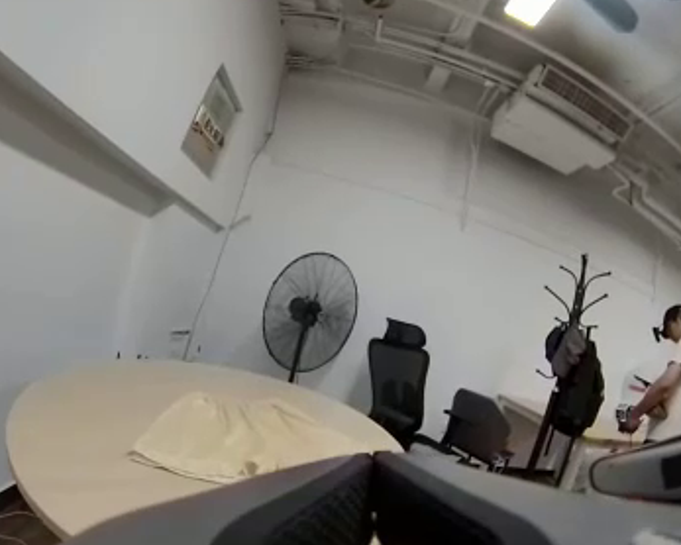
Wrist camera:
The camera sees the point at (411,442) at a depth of 147 cm.
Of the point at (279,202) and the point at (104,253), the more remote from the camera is the point at (279,202).
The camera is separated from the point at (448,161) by 235 cm.
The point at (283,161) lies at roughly 231 cm from the camera.
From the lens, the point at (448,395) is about 207 cm away.
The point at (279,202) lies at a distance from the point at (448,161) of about 142 cm.
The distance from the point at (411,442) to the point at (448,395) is 75 cm.
